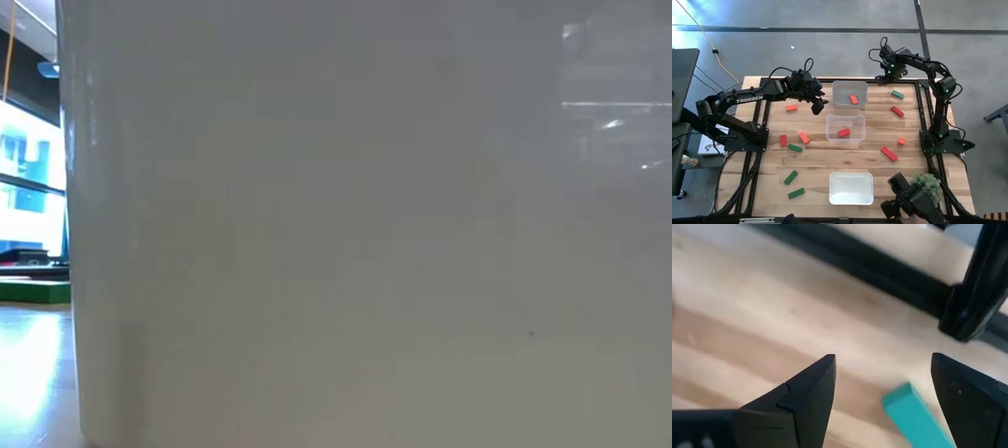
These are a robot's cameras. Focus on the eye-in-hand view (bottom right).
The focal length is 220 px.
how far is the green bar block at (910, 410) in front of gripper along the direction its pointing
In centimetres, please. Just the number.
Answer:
2.6
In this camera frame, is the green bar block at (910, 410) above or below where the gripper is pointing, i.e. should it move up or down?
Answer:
down
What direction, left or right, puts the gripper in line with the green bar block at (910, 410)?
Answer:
right
